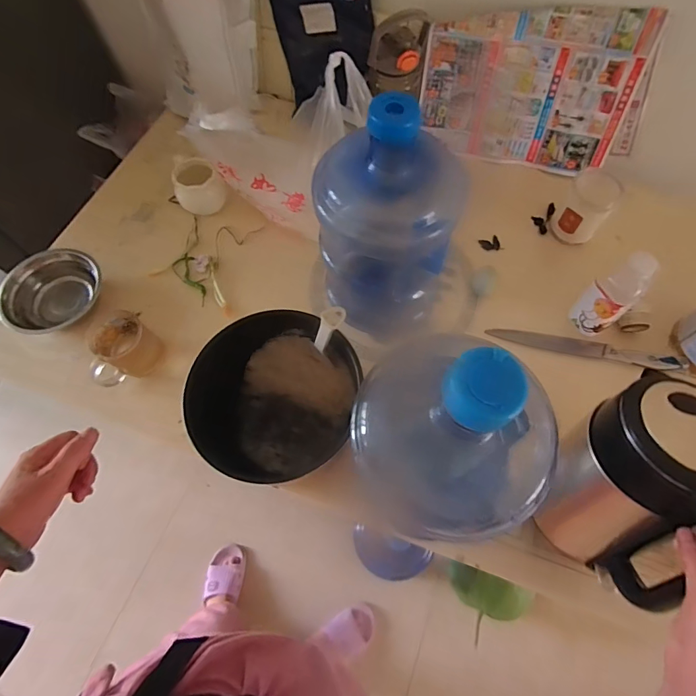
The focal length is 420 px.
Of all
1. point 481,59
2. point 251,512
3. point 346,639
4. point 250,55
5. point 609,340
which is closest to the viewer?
point 609,340

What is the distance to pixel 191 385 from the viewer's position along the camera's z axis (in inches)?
23.27

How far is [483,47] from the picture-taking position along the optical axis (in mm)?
762

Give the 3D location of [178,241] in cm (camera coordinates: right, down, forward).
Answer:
(-33.4, -21.3, 84.8)

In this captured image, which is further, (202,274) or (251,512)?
(251,512)

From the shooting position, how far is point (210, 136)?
0.637 meters

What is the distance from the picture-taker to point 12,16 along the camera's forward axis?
1.123 m

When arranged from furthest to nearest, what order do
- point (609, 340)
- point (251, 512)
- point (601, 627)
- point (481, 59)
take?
1. point (251, 512)
2. point (601, 627)
3. point (481, 59)
4. point (609, 340)

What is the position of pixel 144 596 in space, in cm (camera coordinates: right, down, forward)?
(-59.7, 72.7, 131.4)

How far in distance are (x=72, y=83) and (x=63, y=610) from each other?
1547 millimetres

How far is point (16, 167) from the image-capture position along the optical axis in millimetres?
1260

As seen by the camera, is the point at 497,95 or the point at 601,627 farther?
the point at 601,627

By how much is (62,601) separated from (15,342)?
2.680 feet

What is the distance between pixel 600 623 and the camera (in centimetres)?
103.4

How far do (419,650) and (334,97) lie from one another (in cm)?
134.4

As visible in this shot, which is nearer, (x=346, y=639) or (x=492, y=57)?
(x=492, y=57)

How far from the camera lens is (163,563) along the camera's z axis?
4.420 feet

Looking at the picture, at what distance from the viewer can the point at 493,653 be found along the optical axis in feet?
3.681

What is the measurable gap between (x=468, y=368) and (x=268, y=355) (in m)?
0.454

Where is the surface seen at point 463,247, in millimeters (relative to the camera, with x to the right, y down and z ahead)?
(228, -200, 816)

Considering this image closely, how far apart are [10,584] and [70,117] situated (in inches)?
53.69

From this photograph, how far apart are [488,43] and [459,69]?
0.064 m

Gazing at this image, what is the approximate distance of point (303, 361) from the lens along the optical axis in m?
0.663
